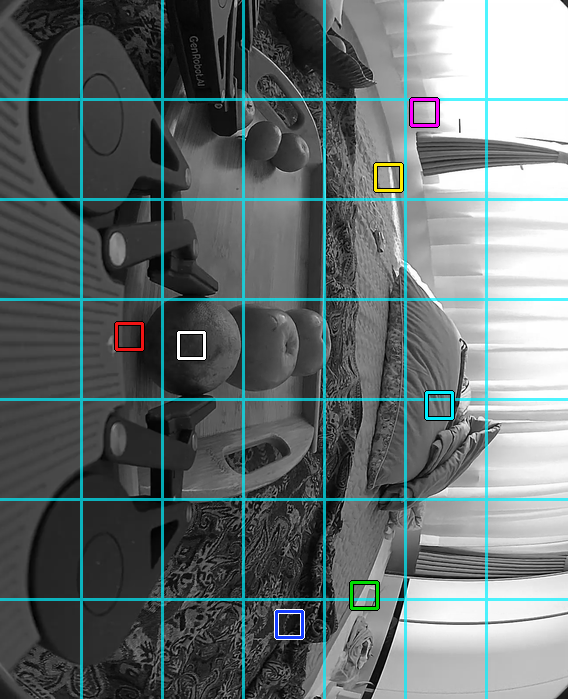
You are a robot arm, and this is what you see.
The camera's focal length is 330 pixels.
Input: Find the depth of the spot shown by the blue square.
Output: 0.334 m.
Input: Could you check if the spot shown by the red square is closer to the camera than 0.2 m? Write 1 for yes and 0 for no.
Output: 1
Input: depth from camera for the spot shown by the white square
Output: 0.118 m.
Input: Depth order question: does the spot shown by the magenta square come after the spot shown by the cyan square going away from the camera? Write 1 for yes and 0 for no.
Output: 1
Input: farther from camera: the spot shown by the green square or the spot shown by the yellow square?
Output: The spot shown by the yellow square.
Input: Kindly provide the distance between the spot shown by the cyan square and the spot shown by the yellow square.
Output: 0.940 m.
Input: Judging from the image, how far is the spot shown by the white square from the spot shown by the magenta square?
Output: 1.739 m.
